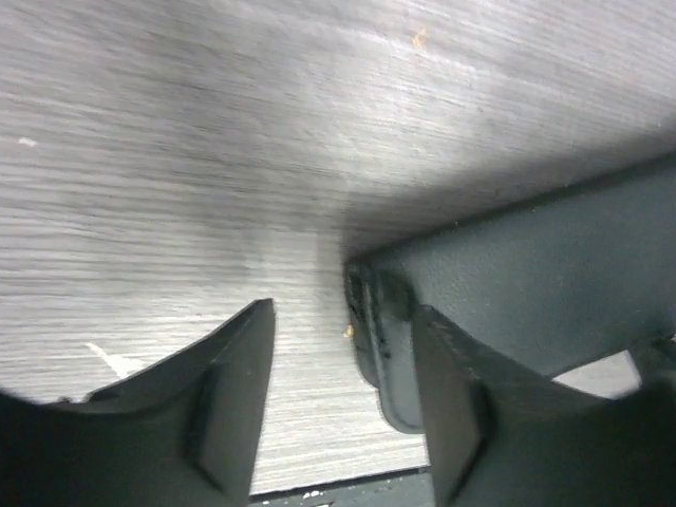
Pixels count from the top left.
Answer this for the image: the point at [75, 201] closer to the camera than the point at [171, 399]? Yes or no?

no

Tell me the depth offset from the point at [214, 120] to the point at [209, 266].

2.6 cm

Is the point at [196, 113] nearer the camera than the point at [522, 79] is? Yes or no?

yes

Find the distance between the point at [171, 399] and the point at [522, 79].

14.5 cm

Could you estimate how far the point at [58, 266] is from the camera?

13.6 cm

